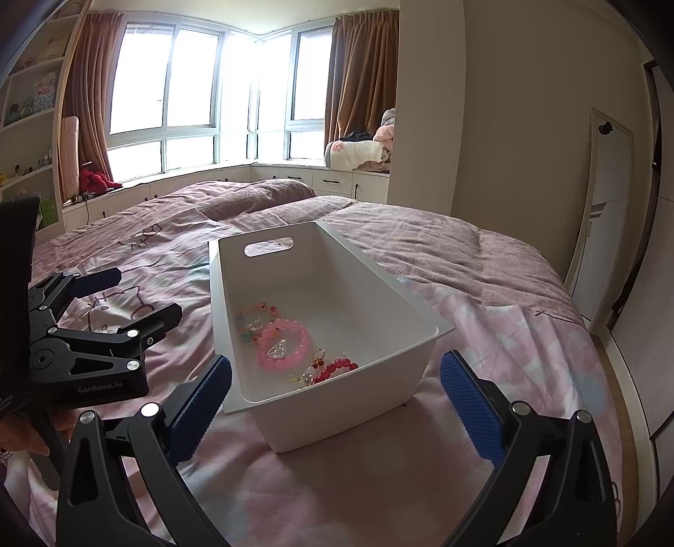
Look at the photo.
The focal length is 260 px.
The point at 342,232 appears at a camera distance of 66.8 cm.
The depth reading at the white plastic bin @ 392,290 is 25.0 cm.
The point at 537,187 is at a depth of 104.5 cm.
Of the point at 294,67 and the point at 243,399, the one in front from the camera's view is the point at 243,399.
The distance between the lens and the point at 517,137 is 98.8 cm.
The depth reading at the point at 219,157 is 247.3 cm.
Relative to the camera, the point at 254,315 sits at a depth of 35.5 cm.
